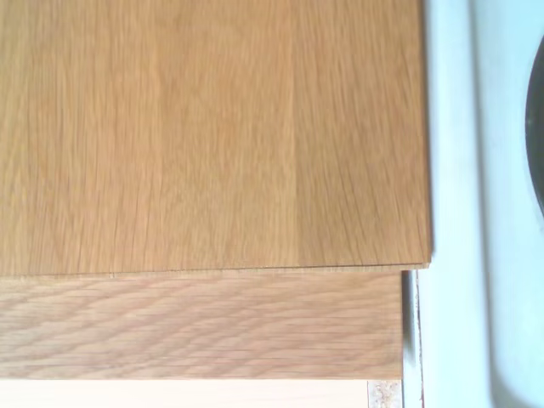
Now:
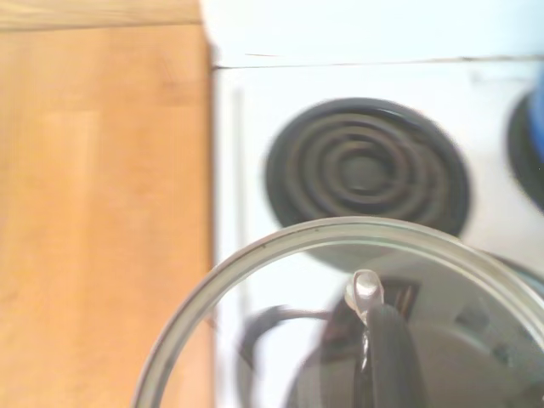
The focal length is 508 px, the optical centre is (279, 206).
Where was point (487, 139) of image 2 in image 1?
out of view
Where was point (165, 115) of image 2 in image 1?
out of view
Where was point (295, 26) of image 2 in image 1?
out of view
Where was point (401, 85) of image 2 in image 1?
out of view
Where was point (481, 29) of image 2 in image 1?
out of view
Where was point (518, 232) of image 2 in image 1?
out of view
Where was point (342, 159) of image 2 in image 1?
out of view
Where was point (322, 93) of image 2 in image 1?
out of view
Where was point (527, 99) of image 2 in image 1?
out of view
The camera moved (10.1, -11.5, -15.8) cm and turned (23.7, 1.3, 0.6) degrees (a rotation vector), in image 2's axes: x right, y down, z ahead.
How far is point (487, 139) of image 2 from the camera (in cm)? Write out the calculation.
In image 1: out of view, so can't triangulate
Depth by eye: about 49.4 cm
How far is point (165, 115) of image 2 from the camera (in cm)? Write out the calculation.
In image 1: out of view, so can't triangulate
Depth by eye: about 48.5 cm
